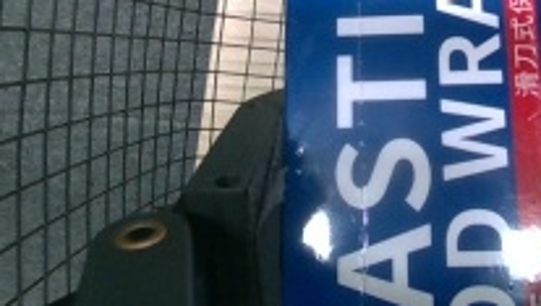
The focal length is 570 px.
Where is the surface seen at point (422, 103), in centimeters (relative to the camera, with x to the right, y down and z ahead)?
(2.3, -0.7, 8.4)

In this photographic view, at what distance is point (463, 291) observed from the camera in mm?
82

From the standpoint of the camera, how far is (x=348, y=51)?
87 mm

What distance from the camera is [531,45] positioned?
0.261ft

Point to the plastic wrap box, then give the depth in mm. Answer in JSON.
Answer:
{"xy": [437, 82], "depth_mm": 83}

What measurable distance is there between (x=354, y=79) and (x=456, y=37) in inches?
0.67

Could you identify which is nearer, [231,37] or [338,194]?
[338,194]

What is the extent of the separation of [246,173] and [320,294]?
23mm

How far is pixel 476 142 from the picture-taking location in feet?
0.267

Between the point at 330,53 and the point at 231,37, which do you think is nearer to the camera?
the point at 330,53

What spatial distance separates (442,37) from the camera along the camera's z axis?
8.3 centimetres

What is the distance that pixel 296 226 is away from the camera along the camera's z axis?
0.089 m

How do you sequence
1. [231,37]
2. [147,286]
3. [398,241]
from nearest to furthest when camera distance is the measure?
[147,286] → [398,241] → [231,37]

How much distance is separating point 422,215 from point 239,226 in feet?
0.090

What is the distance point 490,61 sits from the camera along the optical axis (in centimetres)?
8.1

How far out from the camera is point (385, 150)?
0.281 ft

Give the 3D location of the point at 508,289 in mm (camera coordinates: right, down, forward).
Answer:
(34, 20, 80)
